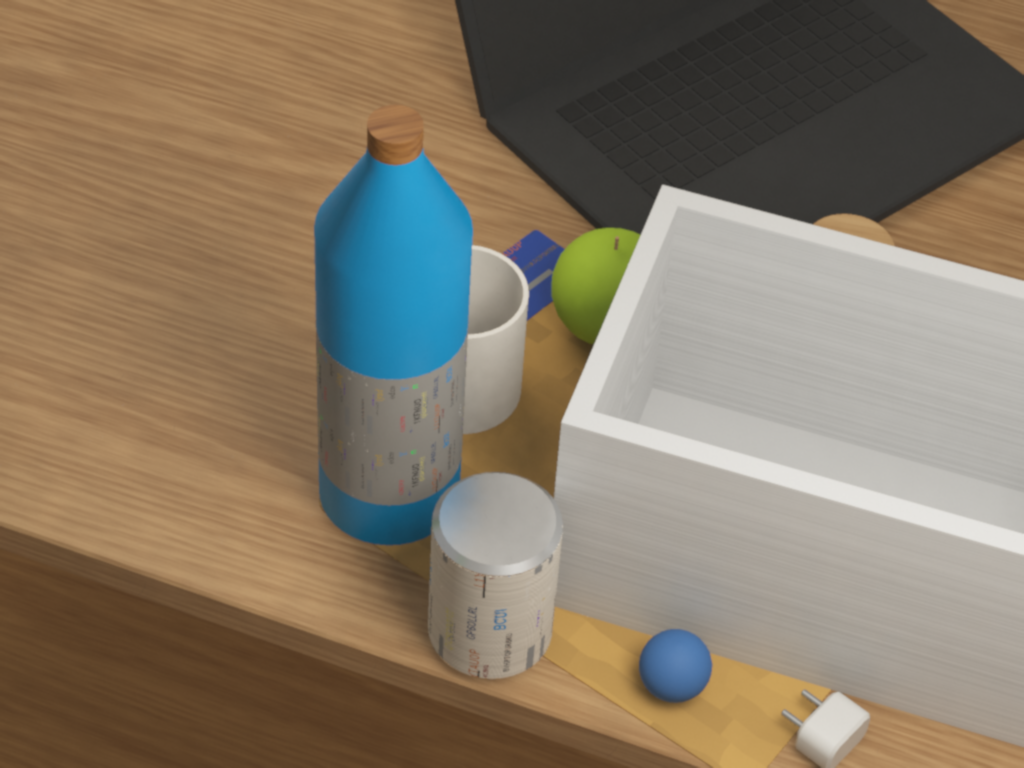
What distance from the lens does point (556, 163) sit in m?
1.724

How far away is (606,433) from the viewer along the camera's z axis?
135.8 cm

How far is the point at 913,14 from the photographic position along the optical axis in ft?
6.060

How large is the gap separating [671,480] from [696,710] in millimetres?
159

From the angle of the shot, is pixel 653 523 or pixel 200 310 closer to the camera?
pixel 653 523

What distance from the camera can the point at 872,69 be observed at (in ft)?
5.914

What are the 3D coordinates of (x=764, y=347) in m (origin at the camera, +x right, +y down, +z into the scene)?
(0.158, -0.023, 1.542)

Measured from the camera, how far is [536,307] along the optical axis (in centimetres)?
164.8

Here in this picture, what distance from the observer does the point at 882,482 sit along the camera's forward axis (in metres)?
1.561

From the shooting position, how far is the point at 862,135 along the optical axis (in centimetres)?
175.7

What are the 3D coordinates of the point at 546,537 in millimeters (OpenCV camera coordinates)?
(19, 86, 1385)

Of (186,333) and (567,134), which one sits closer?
(186,333)

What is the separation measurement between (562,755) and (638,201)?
2.217 ft

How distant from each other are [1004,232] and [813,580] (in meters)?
0.430

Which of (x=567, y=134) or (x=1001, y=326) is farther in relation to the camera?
(x=567, y=134)

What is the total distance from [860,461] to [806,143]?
283mm

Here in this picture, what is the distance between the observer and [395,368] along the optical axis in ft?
4.558
